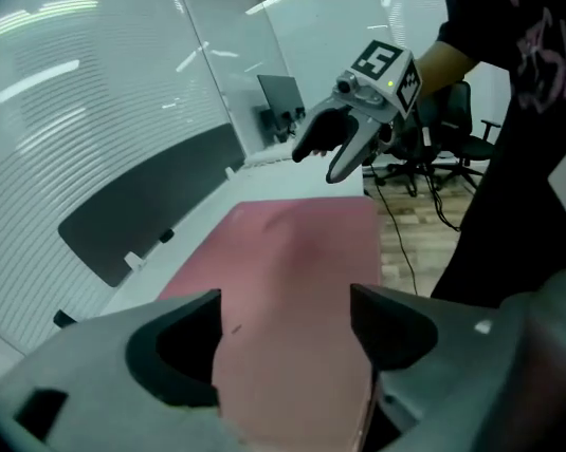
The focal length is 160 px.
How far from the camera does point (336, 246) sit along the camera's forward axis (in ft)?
0.85

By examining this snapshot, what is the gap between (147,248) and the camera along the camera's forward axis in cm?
41.5

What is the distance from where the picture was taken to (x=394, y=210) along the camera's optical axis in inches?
47.47

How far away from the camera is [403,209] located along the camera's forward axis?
46.33 inches

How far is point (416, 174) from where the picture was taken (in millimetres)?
1423

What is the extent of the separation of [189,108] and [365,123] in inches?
28.26

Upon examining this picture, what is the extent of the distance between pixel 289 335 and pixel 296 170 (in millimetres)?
519

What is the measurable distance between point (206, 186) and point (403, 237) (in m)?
1.27

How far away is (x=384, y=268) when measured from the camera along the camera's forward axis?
0.90 metres

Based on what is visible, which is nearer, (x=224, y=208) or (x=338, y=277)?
(x=338, y=277)

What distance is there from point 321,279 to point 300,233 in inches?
4.11

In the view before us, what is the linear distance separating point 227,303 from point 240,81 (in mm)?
1159

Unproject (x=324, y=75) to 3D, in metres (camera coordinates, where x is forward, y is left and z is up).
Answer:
(1.261, -0.449, 1.604)

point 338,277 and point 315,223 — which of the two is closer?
point 338,277

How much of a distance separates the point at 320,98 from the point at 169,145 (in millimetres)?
1712

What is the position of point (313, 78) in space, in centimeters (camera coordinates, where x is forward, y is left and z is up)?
(131.4, -34.0, 159.9)

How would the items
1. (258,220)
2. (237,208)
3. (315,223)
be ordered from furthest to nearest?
1. (237,208)
2. (258,220)
3. (315,223)

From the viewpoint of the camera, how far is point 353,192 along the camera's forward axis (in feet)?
1.17

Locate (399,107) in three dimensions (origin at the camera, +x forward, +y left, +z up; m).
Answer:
(0.131, -0.136, 0.135)

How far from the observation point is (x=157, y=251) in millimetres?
431

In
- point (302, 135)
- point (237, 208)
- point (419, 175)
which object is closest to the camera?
point (302, 135)

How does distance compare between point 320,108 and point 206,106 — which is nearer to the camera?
point 320,108

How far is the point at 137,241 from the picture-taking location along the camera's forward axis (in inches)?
15.08
